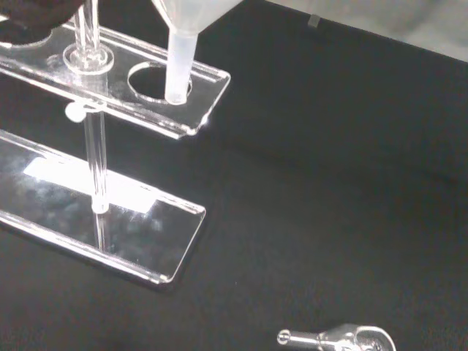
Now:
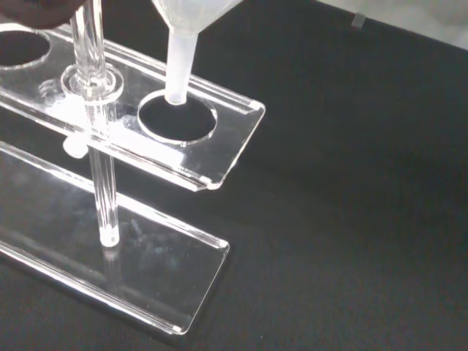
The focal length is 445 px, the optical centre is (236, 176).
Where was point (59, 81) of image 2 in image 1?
[62, 56]
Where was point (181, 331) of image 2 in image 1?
[167, 279]
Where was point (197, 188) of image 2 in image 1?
[179, 135]
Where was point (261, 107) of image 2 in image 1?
[227, 75]
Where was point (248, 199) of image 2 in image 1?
[221, 173]
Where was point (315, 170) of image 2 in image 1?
[279, 148]
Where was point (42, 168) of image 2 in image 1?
[35, 150]
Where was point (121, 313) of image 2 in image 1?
[114, 267]
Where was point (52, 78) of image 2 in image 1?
[56, 54]
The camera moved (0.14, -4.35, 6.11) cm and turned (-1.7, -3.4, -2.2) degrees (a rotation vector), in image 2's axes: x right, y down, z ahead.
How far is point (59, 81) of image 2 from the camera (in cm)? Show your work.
Match in image 1: (62, 56)
Lens distortion: small
Without the rotation = (62, 56) rotated by (1.7, 3.4, 2.2) degrees = (95, 38)
Disparity in y = 38 - 81 = -43 px
Pixels from centre = 38 - 176 = -138 px
Depth = (focal length * move down - pixels from centre * move ahead) / disparity = (445 * (-4.35) - (-138) * 6.11) / (-43) = (-1935.75 - (-843.18)) / (-43) = -1092.57 / (-43) = 25.4 cm
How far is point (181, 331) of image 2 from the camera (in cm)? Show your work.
Match in image 1: (167, 279)
Lens distortion: small
Without the rotation = (167, 279) rotated by (1.7, 3.4, 2.2) degrees = (191, 262)
Disparity in y = 262 - 331 = -69 px
Pixels from centre = 262 - 176 = 86 px
Depth = (focal length * move down - pixels from centre * move ahead) / disparity = (445 * (-4.35) - 86 * 6.11) / (-69) = (-1935.75 - 525.46) / (-69) = -2461.21 / (-69) = 35.7 cm
